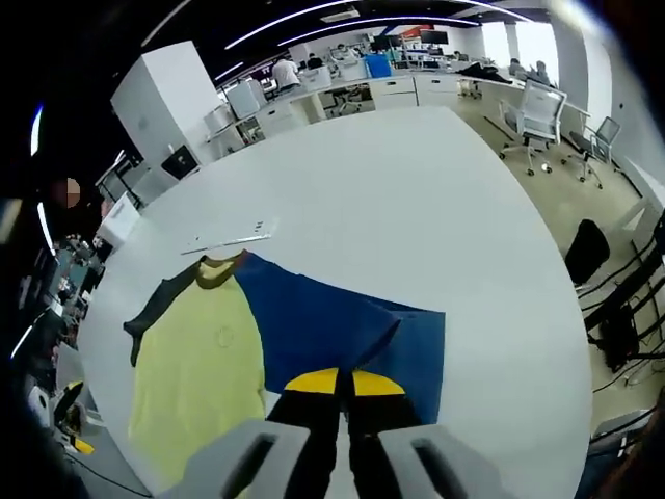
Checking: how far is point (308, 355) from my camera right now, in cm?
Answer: About 21.4cm.
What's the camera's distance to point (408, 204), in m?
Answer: I'd say 0.314m.
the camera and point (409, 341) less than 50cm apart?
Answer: Yes
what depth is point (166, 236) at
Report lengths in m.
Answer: It's 0.544m away.
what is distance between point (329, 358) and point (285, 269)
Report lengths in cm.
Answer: It comes to 14.5cm.
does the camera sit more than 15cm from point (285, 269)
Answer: Yes
